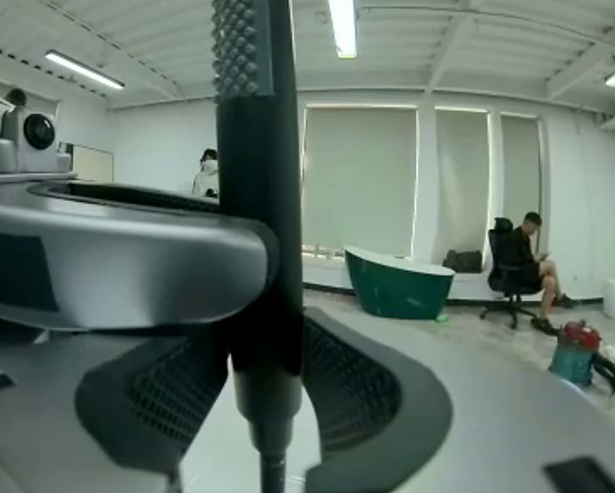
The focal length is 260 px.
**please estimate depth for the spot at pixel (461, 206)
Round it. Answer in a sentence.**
The distance from the camera to the spot at pixel (461, 206) is 3.6 metres.

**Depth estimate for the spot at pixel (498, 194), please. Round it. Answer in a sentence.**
The range from the camera to the spot at pixel (498, 194) is 3.4 metres.

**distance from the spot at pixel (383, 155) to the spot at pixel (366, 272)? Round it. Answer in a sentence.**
The vector from the spot at pixel (383, 155) to the spot at pixel (366, 272) has a length of 1.8 metres.

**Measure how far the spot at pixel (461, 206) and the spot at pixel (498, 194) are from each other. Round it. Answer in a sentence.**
The spot at pixel (461, 206) and the spot at pixel (498, 194) sit about 0.6 metres from each other.

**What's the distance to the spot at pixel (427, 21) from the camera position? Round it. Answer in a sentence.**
In camera coordinates, the spot at pixel (427, 21) has a depth of 2.0 metres.

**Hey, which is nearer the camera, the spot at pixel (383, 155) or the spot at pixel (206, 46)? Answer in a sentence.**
Out of the spot at pixel (383, 155) and the spot at pixel (206, 46), closest to the camera is the spot at pixel (206, 46).

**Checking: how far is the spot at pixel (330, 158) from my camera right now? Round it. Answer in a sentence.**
In camera coordinates, the spot at pixel (330, 158) has a depth of 3.8 metres.

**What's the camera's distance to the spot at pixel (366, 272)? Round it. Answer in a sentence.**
Relative to the camera, the spot at pixel (366, 272) sits at a depth of 3.2 metres.

